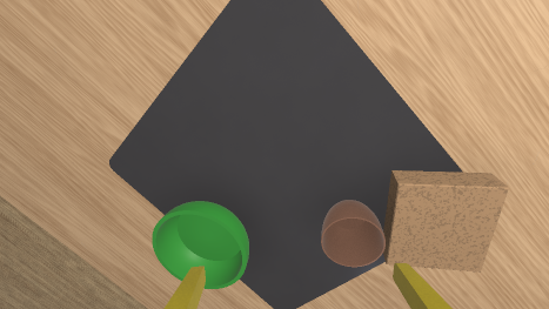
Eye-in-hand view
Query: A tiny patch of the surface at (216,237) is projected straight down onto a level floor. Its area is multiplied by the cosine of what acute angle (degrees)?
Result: 0
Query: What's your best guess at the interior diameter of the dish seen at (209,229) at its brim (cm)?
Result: 8.5
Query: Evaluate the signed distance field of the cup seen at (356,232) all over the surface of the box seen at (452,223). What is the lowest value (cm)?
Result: 0.8
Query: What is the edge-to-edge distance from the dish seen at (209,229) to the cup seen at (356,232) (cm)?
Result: 7.0
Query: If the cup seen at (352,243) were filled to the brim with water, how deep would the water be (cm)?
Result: 3.8
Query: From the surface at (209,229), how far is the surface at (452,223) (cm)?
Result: 21.4
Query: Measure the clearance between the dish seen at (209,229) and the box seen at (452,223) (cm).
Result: 12.2
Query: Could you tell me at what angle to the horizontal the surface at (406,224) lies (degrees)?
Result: 0
